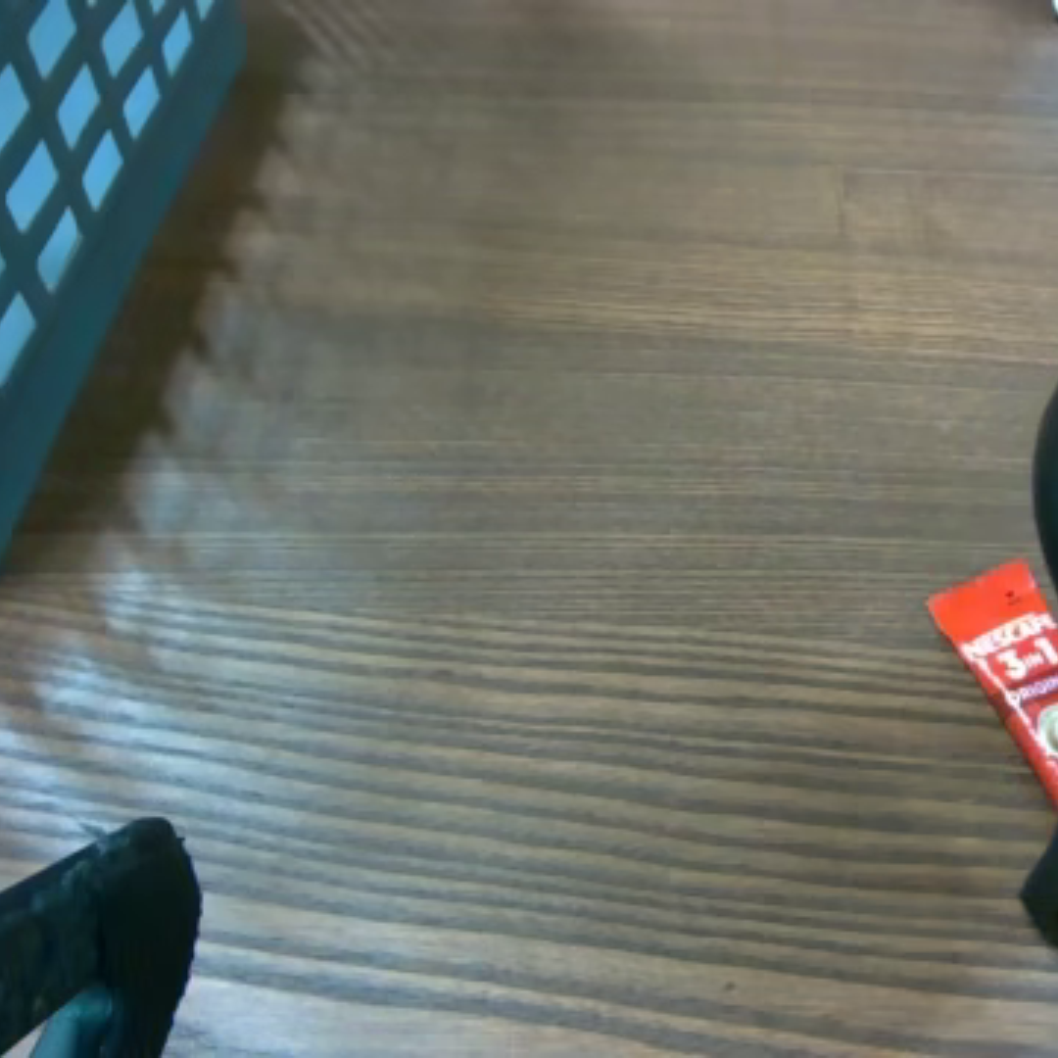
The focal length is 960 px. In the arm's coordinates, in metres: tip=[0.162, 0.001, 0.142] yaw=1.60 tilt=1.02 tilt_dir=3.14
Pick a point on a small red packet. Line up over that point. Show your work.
Small red packet: at (994, 615)
Going straight down, the gripper lands at: (624, 1018)
Error right in the image ≈ 0.108 m
Error up in the image ≈ 0.110 m
Image right, in the arm's axes = (cos(yaw), sin(yaw)) = (cos(1.60), sin(1.60)) = (-0.029, 1.000)
Image up, in the arm's axes = (-sin(yaw), cos(yaw)) = (-1.000, -0.029)
Move = error right * image right + error up * image up = 0.108 * (-0.029, 1.000) + 0.110 * (-1.000, -0.029) = (-0.113, 0.105) m
New position = tip + move = (0.162, 0.001) + (-0.113, 0.105) = (0.049, 0.106) m
Distance to move = sqrt((-0.113)^2 + 0.105^2) = 0.154 m
Lined up to begin with (within 0.02 m)? 0.154 >= 0.02, so no
